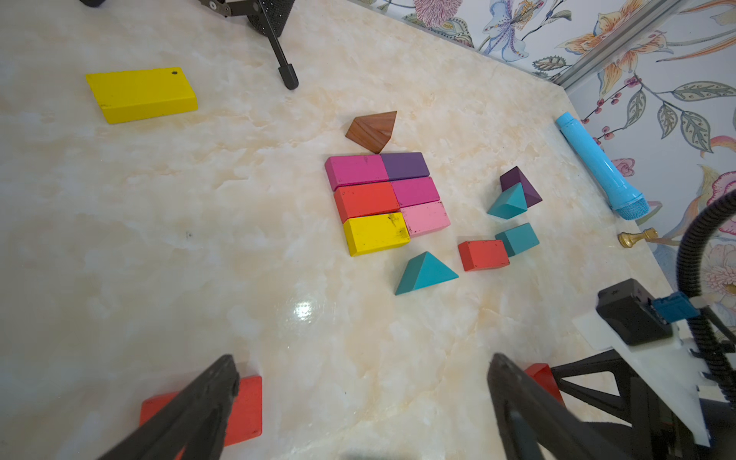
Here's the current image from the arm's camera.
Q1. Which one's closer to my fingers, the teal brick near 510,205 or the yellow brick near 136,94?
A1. Nearer: the yellow brick

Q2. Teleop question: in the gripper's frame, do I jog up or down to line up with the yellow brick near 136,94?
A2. Up

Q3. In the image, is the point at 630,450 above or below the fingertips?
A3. Below

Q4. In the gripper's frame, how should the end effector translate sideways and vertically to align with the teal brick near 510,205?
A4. 0.182 m right; 0.039 m down

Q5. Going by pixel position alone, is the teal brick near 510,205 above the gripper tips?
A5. Yes

